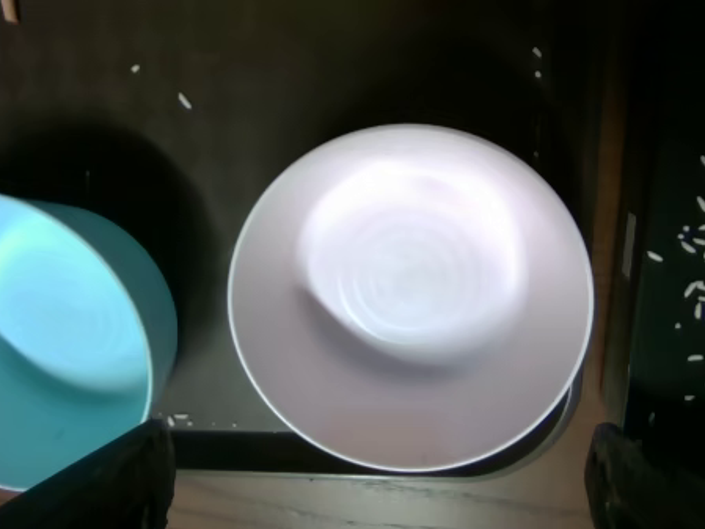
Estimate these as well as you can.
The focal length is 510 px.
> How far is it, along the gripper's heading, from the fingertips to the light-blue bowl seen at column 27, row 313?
Close to 13.1 centimeters.
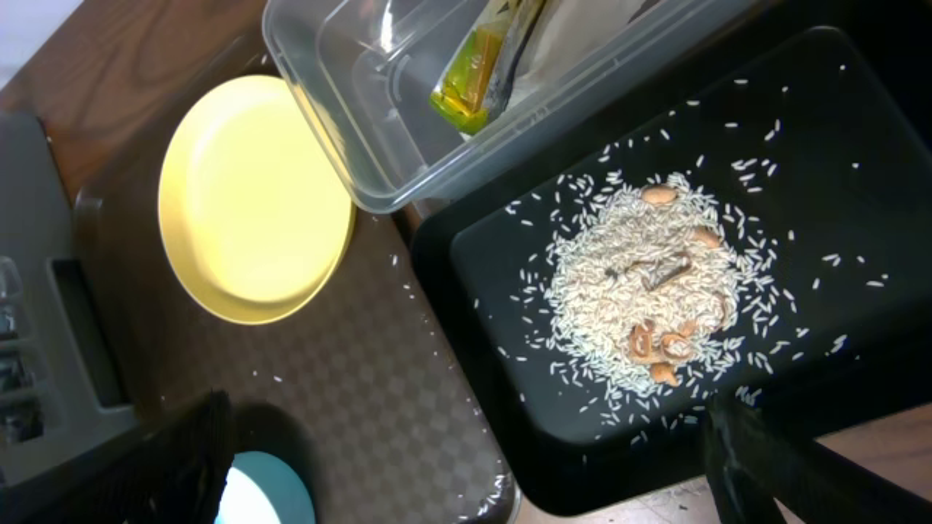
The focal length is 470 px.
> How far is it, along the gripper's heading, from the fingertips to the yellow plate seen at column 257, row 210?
Close to 28.1 centimeters.
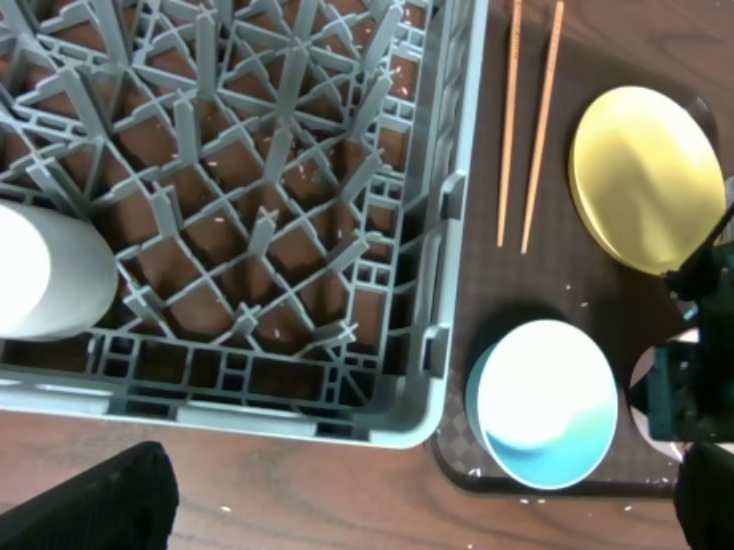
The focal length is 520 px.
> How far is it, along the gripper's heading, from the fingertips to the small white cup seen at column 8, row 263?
Close to 13.4 centimeters.
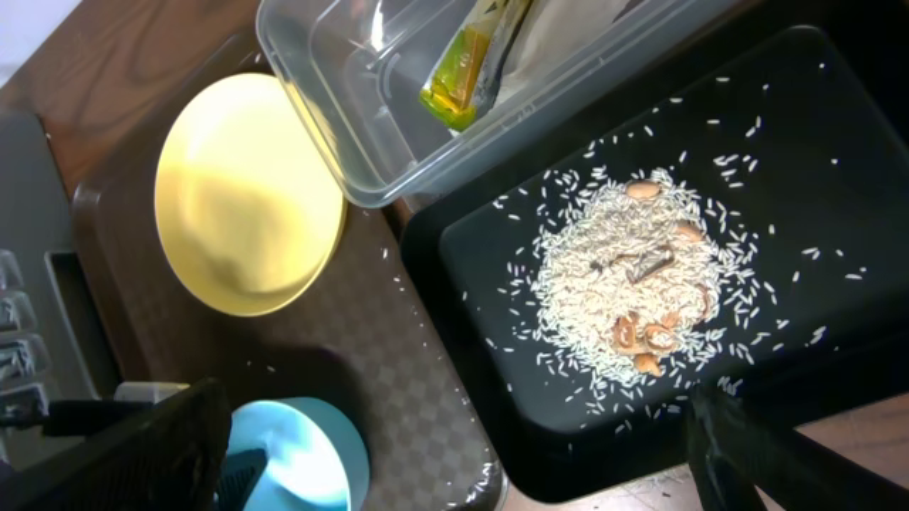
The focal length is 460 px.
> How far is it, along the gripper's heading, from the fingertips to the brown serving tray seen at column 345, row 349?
Close to 21.1 centimeters.
